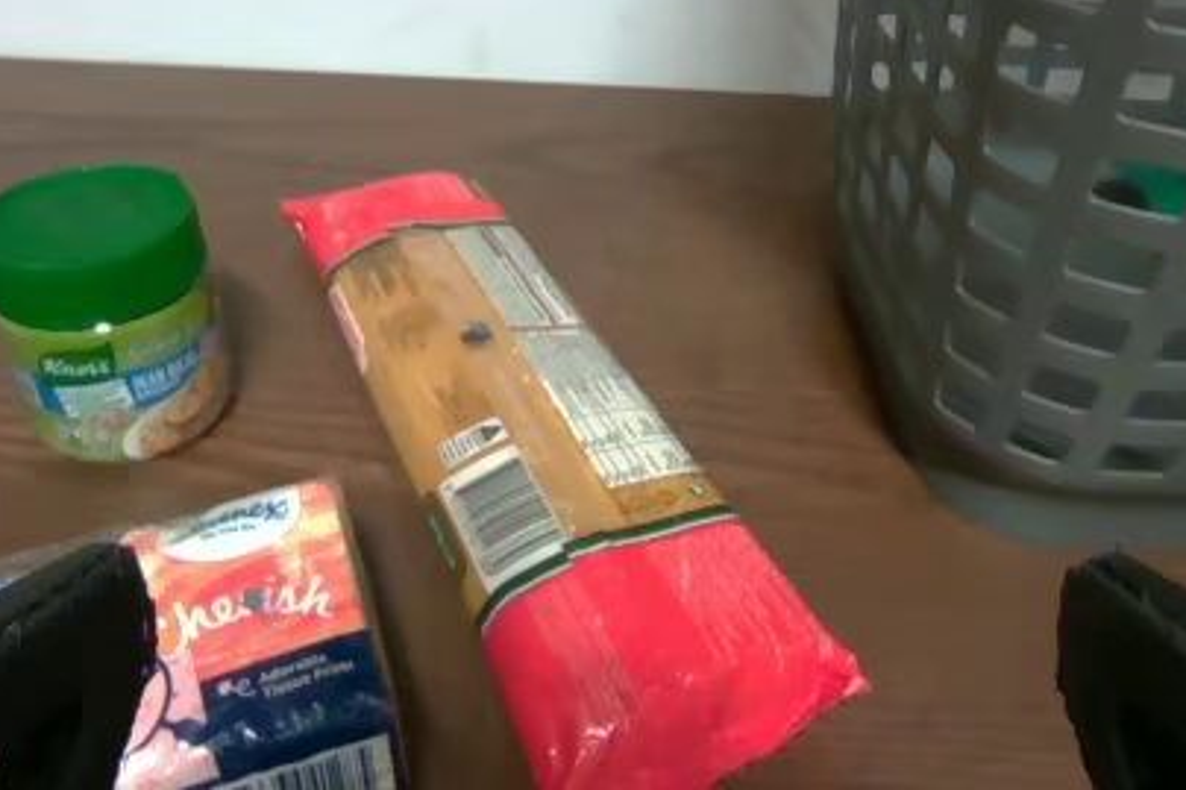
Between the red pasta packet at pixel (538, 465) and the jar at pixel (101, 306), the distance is 6 in.
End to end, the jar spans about 4 in.
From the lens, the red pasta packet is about 11 in away.
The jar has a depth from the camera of 11 in.
